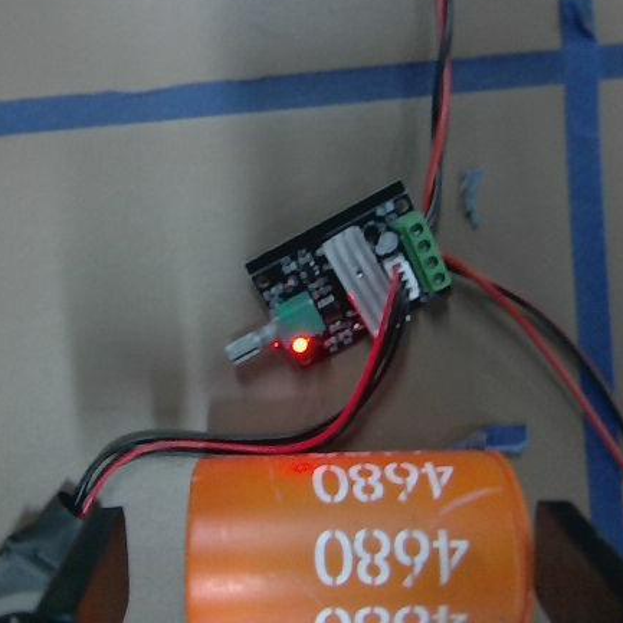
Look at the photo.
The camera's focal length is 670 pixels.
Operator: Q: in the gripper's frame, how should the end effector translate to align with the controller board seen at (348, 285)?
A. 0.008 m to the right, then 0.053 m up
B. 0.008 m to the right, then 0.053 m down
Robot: A. 0.008 m to the right, then 0.053 m up
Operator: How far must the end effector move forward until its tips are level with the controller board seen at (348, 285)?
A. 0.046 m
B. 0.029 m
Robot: B. 0.029 m
